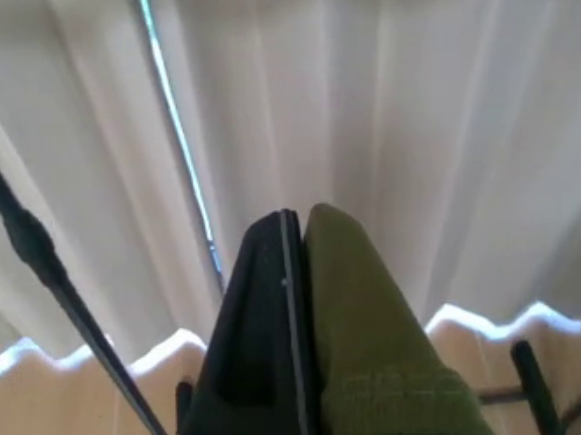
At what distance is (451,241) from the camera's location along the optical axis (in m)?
0.978

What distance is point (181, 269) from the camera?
3.362 ft

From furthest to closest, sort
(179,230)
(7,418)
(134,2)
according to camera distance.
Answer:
(7,418), (179,230), (134,2)

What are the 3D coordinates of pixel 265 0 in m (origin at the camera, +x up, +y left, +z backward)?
(0.236, 0.029, -0.638)

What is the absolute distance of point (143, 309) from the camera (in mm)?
1141

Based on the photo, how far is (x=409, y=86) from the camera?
0.738 metres

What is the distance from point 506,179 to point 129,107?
1.845 ft

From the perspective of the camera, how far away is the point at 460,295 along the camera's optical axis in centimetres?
117.5

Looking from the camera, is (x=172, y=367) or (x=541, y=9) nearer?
(x=541, y=9)

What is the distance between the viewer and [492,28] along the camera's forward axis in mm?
653

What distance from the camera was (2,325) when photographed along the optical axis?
1210mm

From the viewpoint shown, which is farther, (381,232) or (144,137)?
(381,232)

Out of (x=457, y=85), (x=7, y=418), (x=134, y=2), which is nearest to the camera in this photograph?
(x=134, y=2)

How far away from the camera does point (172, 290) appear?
111.3 centimetres

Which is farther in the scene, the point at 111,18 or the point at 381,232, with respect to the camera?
the point at 381,232

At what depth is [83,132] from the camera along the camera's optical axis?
0.775 m

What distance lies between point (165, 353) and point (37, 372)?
0.996 ft

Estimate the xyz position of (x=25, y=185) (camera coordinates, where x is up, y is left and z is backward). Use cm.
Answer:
(4.7, 37.8, -79.1)

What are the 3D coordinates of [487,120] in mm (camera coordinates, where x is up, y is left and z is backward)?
(127, -255, -776)

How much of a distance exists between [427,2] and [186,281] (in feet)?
2.101

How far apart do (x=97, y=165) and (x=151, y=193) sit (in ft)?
0.298

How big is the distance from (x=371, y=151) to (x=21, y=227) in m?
0.514

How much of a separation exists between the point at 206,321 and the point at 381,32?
2.351 feet
